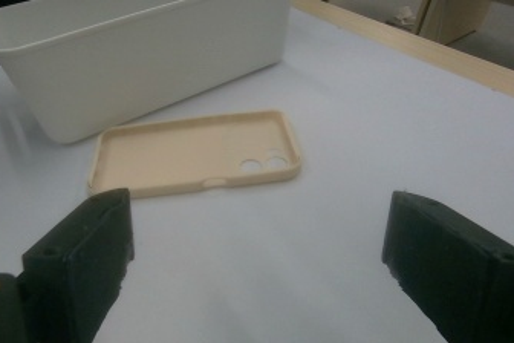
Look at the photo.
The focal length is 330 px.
1. Checking: how far is the beige case located at column 195, row 156 from the bin located at column 133, row 62?
1. 1.7 inches
2. 2.5 inches
3. 3.8 inches
4. 1.1 inches
3.
2. how long is the beige case located at column 195, row 156
1. 4.2 inches
2. 2.7 inches
3. 6.7 inches
3.
